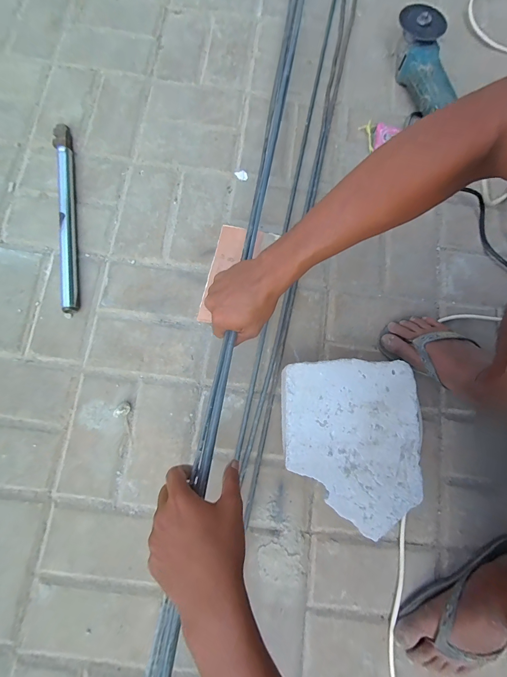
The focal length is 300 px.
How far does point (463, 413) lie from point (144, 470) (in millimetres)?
560

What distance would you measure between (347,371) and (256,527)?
29.7cm

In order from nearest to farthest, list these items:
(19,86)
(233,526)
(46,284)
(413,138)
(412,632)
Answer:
(413,138), (233,526), (412,632), (46,284), (19,86)

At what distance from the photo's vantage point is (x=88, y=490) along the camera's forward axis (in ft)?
1.61

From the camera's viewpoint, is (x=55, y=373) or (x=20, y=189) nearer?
(x=55, y=373)

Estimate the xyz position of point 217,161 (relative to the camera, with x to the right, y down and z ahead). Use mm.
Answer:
(-76, -372, 623)

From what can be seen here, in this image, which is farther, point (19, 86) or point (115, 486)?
point (19, 86)

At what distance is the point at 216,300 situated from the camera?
1.241ft

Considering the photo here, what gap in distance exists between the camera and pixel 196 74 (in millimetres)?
684

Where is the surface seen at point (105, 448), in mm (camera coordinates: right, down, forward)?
(-254, 188, 507)

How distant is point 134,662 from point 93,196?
80.7 cm

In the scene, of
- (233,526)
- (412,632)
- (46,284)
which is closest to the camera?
(233,526)

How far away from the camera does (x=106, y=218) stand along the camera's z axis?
59.8cm

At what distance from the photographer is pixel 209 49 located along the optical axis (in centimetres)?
68.9

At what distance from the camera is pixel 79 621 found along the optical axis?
0.45 meters

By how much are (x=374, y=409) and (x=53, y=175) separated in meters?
0.76

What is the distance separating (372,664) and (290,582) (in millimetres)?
164

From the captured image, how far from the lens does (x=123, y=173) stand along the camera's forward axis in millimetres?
620

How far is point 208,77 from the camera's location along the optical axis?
0.68 metres

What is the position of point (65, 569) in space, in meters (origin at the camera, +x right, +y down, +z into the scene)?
(-0.299, 0.366, 0.468)

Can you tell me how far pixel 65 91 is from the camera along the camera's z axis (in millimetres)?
660

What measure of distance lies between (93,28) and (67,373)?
2.657ft

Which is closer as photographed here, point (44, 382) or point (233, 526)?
point (233, 526)
